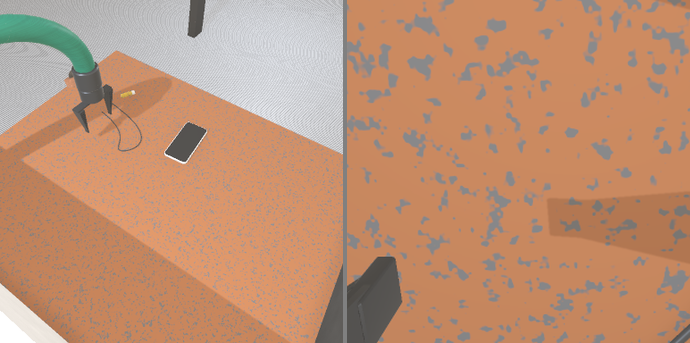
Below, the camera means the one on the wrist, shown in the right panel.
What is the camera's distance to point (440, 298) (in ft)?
0.604

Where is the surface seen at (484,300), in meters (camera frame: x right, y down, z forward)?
(-0.012, 0.045, 0.182)

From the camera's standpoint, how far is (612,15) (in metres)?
0.143

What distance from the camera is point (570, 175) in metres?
0.161

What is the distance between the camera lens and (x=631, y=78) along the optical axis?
0.148 meters

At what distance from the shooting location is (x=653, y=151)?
6.08 inches

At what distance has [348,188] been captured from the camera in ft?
0.568

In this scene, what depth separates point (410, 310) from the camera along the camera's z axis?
0.188 m

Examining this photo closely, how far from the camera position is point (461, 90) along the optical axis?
6.15 inches

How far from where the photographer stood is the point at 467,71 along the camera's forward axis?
0.154 metres
